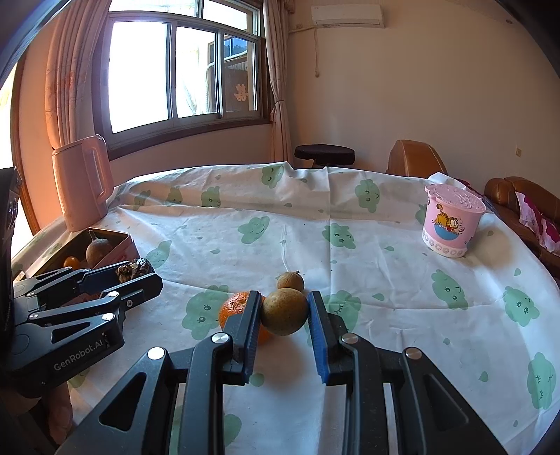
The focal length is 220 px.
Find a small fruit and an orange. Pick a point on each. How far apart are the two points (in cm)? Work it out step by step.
Small fruit: at (284, 312), depth: about 10.3 cm
Orange: at (234, 305), depth: about 15.7 cm
Gap across the image: about 4.1 cm
Depth gap = 15.7 - 10.3 = 5.4 cm
Distance = sqrt(gap across the image^2 + depth gap^2) = sqrt(4.1^2 + 5.4^2) = 6.8 cm
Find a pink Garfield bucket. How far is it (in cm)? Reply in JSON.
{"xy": [454, 212], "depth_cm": 21.3}
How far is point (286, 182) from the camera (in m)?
0.369
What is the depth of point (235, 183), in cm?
38.8
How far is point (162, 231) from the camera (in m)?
0.314
